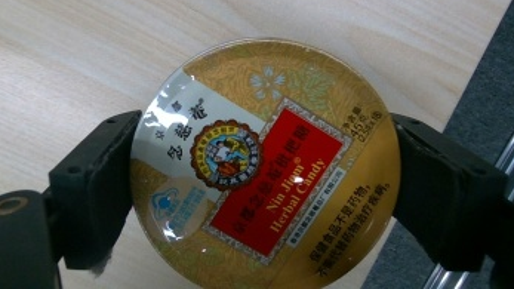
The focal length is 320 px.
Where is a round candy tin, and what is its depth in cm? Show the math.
Position in the image: (264, 163)
Edge pixels: (132, 163), (399, 163)
Size in pixels = 399 - 132 = 267 px
Physical size ≈ 5.9 cm
Distance = focal length × physical size / size in pixels = 320 × 5.9 / 267 = 7.1 cm
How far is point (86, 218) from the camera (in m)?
0.06
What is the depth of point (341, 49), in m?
0.14
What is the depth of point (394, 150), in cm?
7.1
